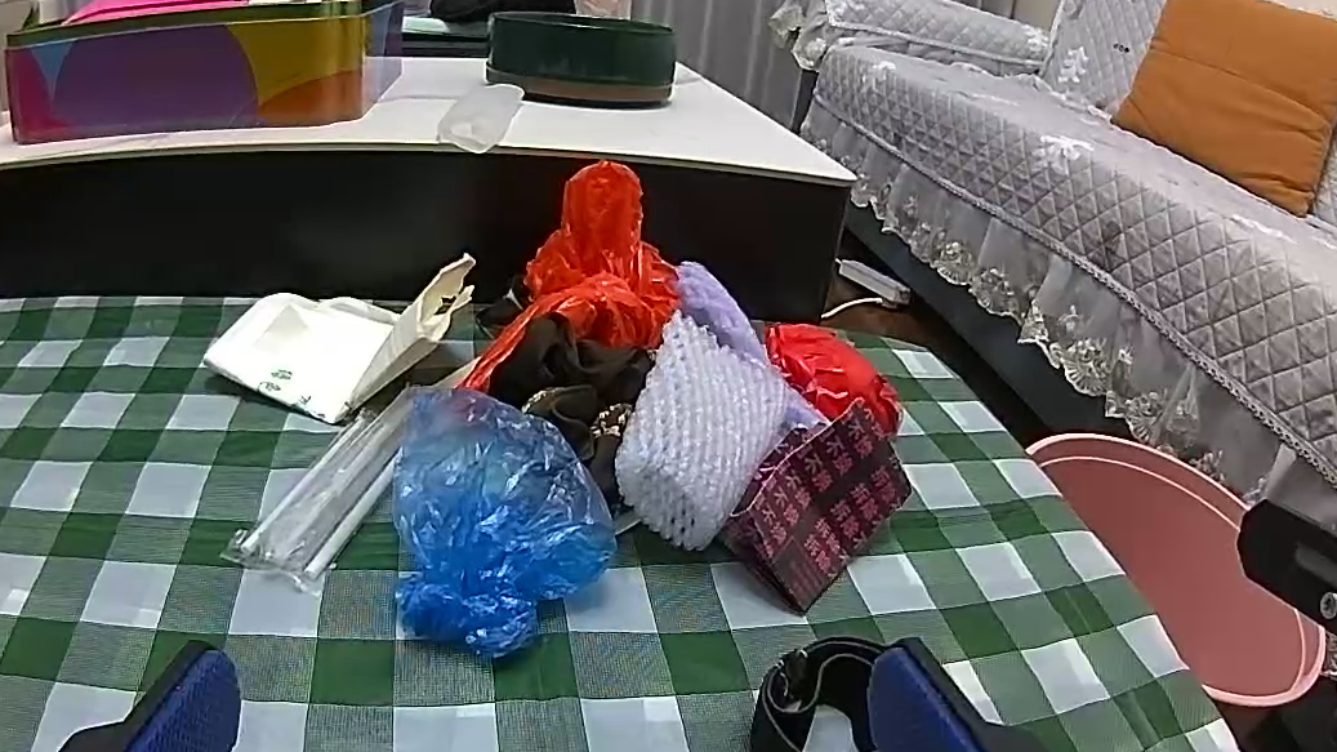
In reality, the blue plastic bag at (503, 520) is 7.9 cm wide.
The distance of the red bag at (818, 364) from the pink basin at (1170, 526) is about 36.0 cm.
